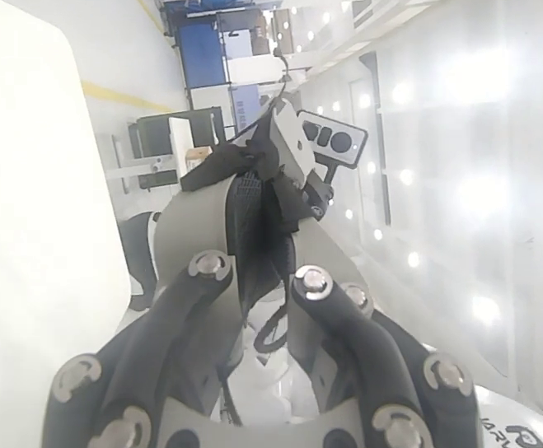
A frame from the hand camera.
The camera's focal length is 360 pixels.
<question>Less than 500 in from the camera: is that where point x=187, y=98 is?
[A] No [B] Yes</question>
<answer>[B]</answer>
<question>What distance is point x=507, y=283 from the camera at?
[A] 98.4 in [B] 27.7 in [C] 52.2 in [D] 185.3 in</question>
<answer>[D]</answer>
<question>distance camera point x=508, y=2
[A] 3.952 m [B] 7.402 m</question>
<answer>[A]</answer>
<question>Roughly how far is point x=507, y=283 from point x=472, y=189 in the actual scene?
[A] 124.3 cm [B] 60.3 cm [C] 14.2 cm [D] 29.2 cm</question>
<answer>[A]</answer>
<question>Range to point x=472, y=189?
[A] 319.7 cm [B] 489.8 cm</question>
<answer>[B]</answer>
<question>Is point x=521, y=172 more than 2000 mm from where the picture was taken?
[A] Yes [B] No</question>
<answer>[A]</answer>
